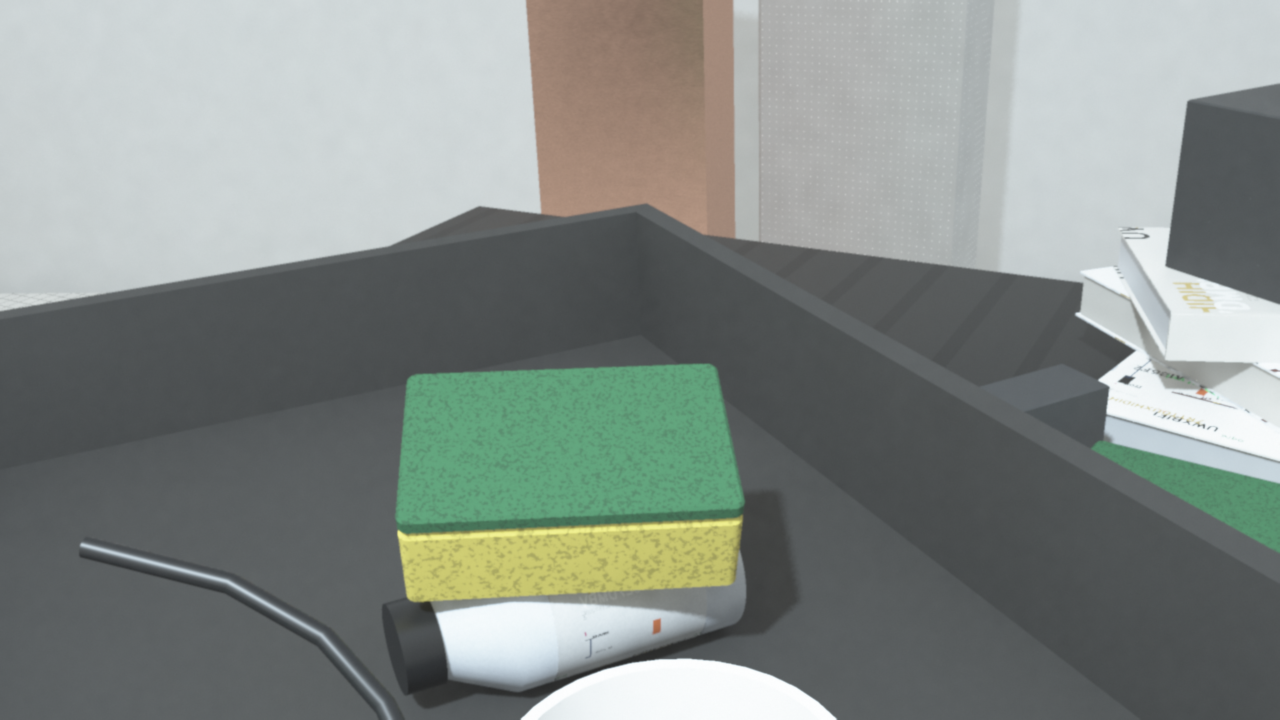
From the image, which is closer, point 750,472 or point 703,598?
point 703,598

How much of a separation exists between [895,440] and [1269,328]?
17.4cm

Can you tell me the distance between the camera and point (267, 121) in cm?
278.5

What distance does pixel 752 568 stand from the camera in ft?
1.567

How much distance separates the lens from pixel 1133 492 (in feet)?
1.238

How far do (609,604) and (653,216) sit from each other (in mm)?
308

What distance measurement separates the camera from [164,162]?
9.325ft

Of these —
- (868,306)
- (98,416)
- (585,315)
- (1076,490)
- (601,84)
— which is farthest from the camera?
(601,84)

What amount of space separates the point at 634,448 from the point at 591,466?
15 mm

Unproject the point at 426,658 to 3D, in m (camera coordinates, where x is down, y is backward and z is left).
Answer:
(0.093, -0.387, 0.066)

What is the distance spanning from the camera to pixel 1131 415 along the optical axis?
541 millimetres

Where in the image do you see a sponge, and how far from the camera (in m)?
(567, 482), 0.374 m

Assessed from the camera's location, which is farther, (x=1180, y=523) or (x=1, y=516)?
(x=1, y=516)

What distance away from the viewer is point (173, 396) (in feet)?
1.974

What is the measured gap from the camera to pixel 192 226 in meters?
2.899

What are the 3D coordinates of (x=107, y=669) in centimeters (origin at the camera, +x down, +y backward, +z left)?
(10.8, -43.4, 18.6)

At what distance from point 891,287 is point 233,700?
482mm

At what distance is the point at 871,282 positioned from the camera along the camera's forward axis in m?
0.776
